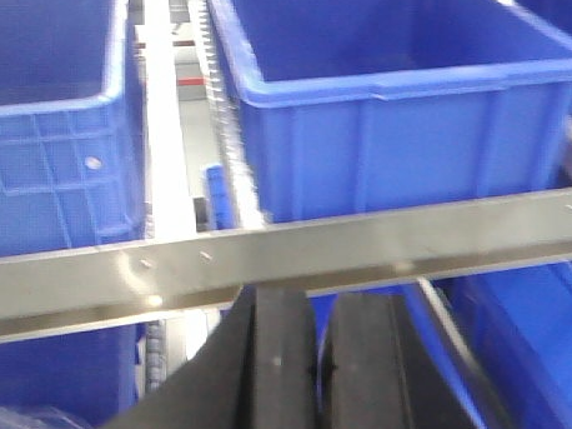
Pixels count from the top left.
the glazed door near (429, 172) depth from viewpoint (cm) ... Not in the image.
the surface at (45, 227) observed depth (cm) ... 56
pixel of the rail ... (356, 253)
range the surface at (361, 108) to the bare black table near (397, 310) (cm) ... Not in the image.
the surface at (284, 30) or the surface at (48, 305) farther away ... surface at (284, 30)
